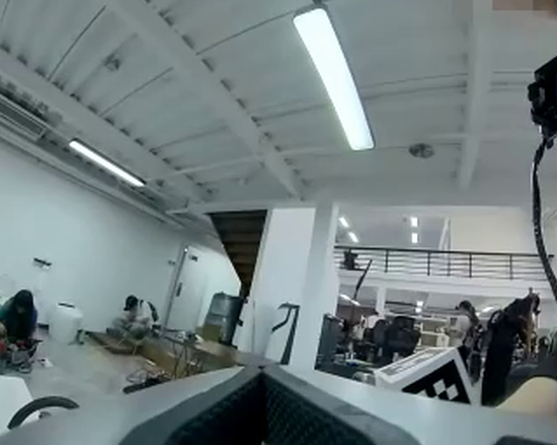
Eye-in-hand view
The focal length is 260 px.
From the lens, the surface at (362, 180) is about 318 centimeters away.
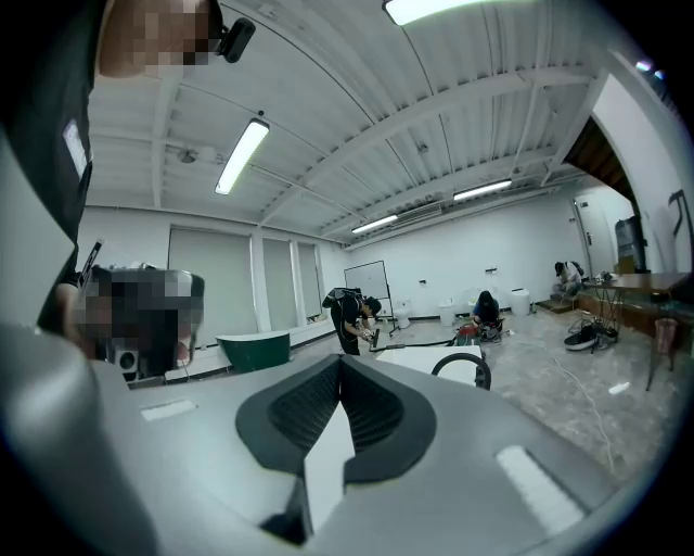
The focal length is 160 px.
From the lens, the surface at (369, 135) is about 155 centimeters away.
